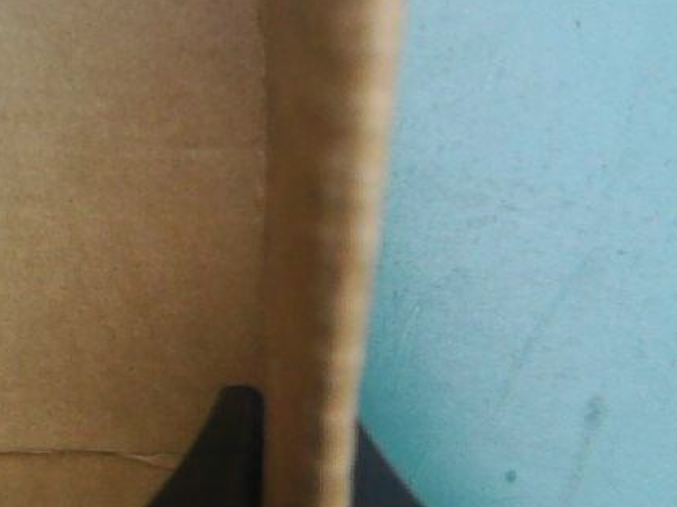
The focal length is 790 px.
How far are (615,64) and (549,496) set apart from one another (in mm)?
161

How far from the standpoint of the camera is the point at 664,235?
30.2 cm

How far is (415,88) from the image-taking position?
0.306m

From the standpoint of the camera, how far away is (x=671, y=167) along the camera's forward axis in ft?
0.998

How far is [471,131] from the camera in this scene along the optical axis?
1.002ft

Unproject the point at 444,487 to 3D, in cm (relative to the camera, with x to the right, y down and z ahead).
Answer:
(3.8, 8.5, 29.6)

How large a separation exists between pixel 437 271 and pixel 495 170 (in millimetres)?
44

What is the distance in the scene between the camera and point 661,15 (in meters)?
0.309

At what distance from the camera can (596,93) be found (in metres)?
0.306

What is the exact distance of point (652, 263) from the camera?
0.988ft

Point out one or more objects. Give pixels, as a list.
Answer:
- box (7, 179)

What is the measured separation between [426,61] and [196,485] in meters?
0.245

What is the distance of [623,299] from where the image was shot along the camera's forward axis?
0.985ft

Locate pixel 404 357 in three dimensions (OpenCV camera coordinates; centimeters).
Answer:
(2.4, 3.9, 30.0)

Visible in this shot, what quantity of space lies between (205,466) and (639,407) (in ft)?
0.786
